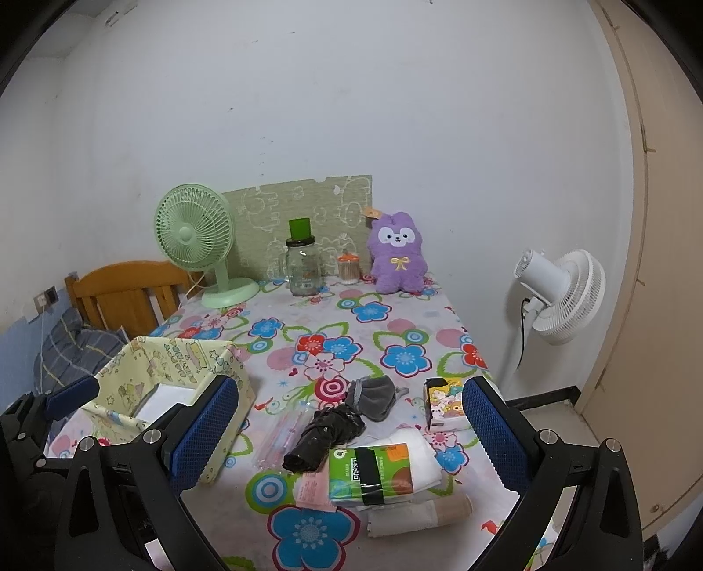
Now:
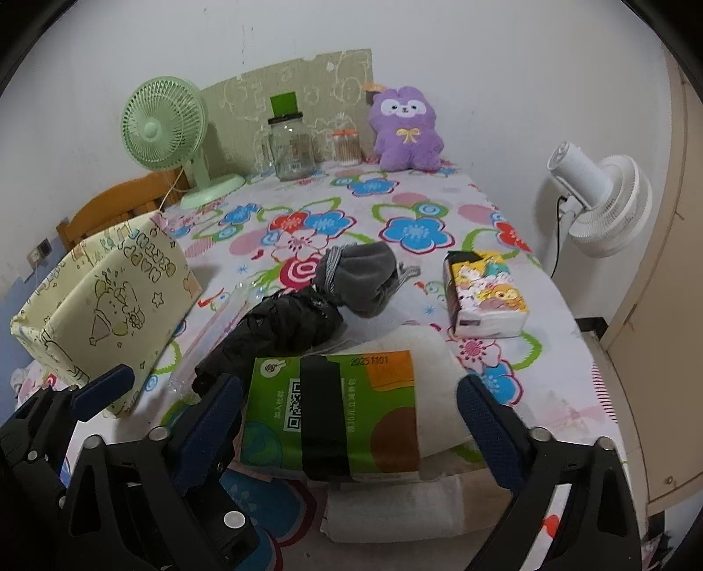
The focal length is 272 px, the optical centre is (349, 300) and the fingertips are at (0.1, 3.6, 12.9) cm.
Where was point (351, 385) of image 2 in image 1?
[380, 459]
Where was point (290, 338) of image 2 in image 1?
[337, 436]
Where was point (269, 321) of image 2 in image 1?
[329, 429]
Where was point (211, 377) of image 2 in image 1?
[301, 460]
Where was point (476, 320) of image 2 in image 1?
[441, 423]
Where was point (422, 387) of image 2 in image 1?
[412, 459]
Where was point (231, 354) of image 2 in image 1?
[313, 447]
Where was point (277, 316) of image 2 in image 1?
[333, 426]
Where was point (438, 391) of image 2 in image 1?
[420, 460]
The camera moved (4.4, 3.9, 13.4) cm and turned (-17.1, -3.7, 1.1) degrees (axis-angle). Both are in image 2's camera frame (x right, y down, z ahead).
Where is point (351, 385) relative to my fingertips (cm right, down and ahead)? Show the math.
In image 1: (380, 459)
Lens distortion: too large to triangulate
Depth by eye ≈ 10.5 cm
Right of the camera = (x - centre x) · depth / focal length = (351 - 349) · 10.5 / 272 = 0.1 cm
Down from the camera = (y - centre y) · depth / focal length = (385 - 300) · 10.5 / 272 = 3.3 cm
From the fingertips = (right, down, depth) - fingertips = (0.1, 3.3, 10.5) - (0.1, 3.6, 12.9) = (0.0, -0.3, -2.4) cm
Would the fingertips close on that exact spot? yes
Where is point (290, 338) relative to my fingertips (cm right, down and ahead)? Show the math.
In image 1: (337, 436)
Lens distortion: small
Without the rotation = (337, 436) rotated by (17.1, 3.7, -1.1) degrees = (357, 345)
Disparity in x = 357 - 290 = 67 px
Pixels from centre = 357 - 349 = 8 px
Depth = (focal length · move right - pixels from centre · move ahead) / disparity = (272 · 4.4 - 8 · 13.4) / 67 = (1196.8 - 107.2) / 67 = 1089.6 / 67 = 16.3 cm
Right of the camera = (x - centre x) · depth / focal length = (290 - 349) · 16.3 / 272 = -3.5 cm
Down from the camera = (y - centre y) · depth / focal length = (338 - 300) · 16.3 / 272 = 2.3 cm
From the fingertips = (right, down, depth) - fingertips = (-3.5, 2.3, 16.3) - (0.1, 3.6, 12.9) = (-3.6, -1.3, 3.4) cm
Would the fingertips close on that exact spot? no
